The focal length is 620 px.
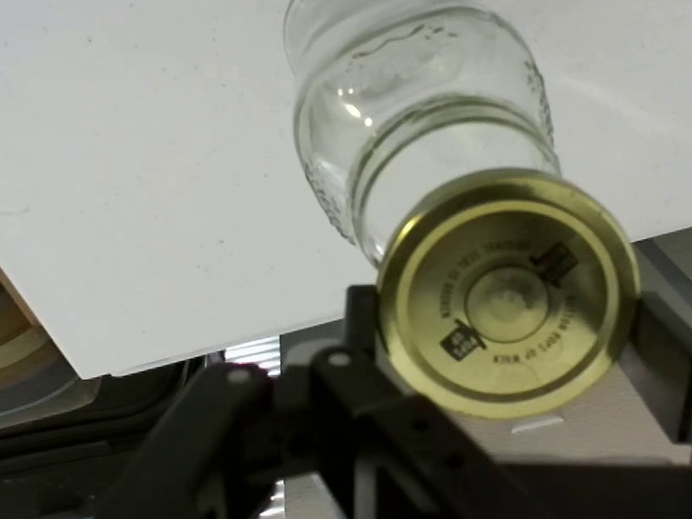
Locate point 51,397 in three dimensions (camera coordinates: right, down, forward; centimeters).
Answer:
(-22.1, 10.4, 49.0)

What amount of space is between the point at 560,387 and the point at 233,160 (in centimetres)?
24.0

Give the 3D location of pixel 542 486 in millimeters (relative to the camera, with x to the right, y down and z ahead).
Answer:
(28, 33, 88)

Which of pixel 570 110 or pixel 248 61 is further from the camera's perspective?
pixel 570 110

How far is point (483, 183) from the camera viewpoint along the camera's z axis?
14.4 cm

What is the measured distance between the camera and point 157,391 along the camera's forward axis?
74.3cm

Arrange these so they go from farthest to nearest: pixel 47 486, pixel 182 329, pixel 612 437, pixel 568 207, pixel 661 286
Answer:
1. pixel 47 486
2. pixel 612 437
3. pixel 661 286
4. pixel 182 329
5. pixel 568 207

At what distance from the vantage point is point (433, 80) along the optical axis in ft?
0.59

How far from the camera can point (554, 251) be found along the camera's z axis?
0.15m

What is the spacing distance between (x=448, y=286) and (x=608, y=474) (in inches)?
2.62

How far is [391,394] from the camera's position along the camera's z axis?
0.352 ft

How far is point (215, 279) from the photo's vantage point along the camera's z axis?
38.9 centimetres

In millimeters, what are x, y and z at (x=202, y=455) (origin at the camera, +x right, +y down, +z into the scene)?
(-21, 29, 94)

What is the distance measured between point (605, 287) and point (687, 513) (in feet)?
0.24

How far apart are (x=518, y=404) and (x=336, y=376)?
0.06 metres

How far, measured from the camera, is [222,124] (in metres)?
0.33

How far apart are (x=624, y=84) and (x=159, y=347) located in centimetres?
32.9

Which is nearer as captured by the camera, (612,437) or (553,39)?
(553,39)

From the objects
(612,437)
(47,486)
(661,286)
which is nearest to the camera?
(661,286)

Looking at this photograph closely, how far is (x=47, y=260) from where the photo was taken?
14.49 inches

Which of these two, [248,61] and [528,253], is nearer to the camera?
[528,253]

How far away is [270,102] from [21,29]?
0.12 metres

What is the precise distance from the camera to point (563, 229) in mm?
146
